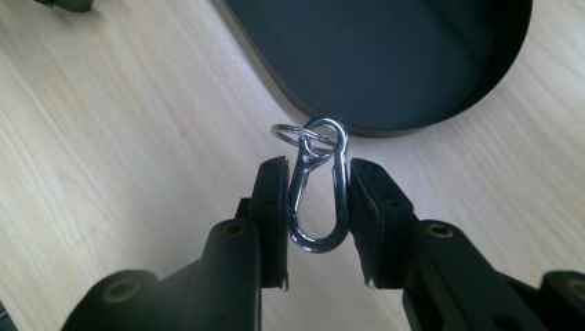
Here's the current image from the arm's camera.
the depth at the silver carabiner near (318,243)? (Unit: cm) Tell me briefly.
9.2 centimeters, roughly.

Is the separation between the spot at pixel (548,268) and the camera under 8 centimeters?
No.

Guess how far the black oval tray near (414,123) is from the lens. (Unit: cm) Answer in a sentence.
It's roughly 18.6 centimeters from the lens.

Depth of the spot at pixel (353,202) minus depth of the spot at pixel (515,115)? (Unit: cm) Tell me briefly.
Around -9.4 centimeters, I think.

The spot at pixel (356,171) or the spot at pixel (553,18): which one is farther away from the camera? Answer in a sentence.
That would be the spot at pixel (553,18).

